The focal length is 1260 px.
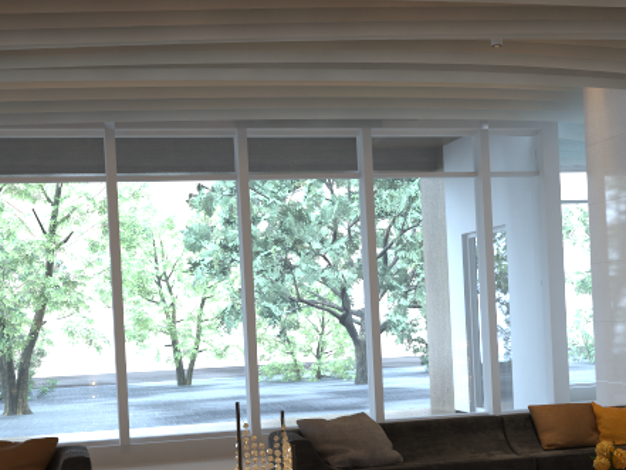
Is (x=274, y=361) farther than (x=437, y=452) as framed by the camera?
Yes

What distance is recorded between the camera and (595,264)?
13100mm

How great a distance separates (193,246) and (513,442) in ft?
16.9

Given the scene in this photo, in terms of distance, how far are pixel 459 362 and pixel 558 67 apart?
4568 millimetres

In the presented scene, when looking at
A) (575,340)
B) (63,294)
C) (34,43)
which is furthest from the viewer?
(575,340)

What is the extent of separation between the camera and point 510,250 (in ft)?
47.7

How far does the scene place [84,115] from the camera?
13096mm

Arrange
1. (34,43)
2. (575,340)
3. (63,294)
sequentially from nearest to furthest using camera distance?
(34,43) → (63,294) → (575,340)

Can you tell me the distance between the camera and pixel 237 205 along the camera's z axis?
45.8ft

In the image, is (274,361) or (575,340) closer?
(274,361)

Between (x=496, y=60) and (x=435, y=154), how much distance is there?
384 centimetres

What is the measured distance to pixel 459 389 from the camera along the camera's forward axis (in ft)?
46.9

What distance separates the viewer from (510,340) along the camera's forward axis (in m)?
14.5

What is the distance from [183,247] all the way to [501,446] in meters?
5.20

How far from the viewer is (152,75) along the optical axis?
1092 cm

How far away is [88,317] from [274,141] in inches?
109

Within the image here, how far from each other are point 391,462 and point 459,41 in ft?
11.6

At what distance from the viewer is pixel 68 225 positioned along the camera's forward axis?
13609 millimetres

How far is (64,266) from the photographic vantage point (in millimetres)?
13565

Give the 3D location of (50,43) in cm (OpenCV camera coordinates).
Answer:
(-187, -136, 944)

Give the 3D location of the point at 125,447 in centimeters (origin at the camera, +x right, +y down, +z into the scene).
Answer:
(-195, 223, 1333)

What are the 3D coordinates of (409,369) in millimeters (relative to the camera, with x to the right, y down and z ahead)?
(1093, 1531, 14212)

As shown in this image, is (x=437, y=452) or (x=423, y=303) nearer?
(x=437, y=452)
